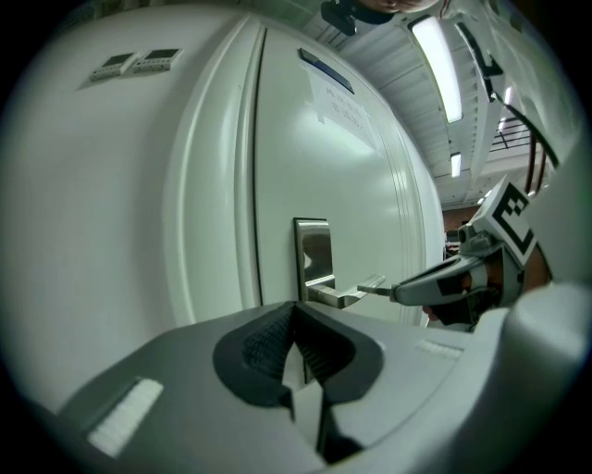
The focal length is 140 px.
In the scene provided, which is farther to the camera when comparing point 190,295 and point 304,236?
point 304,236

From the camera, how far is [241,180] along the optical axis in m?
0.177

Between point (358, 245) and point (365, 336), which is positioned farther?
point (358, 245)

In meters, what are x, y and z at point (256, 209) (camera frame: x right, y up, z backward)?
(-0.055, 0.037, -0.186)

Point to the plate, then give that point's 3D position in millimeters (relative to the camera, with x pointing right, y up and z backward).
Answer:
(314, 249), at (30, -21, -222)

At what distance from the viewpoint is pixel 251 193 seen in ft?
0.603

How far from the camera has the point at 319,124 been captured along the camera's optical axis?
0.271 metres

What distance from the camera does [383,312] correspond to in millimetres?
374

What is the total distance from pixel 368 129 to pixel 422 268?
2.608 ft

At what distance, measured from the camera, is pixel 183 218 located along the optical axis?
12.3 centimetres

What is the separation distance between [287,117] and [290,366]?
459 millimetres

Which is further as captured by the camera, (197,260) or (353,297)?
(353,297)

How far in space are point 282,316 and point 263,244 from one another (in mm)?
115

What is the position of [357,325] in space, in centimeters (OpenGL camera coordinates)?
(3.4, -5.0, -6.6)

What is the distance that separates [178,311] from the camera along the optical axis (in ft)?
0.364

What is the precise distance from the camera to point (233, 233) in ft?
0.544

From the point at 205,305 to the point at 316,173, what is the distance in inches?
10.61

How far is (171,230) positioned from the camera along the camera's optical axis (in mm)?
114
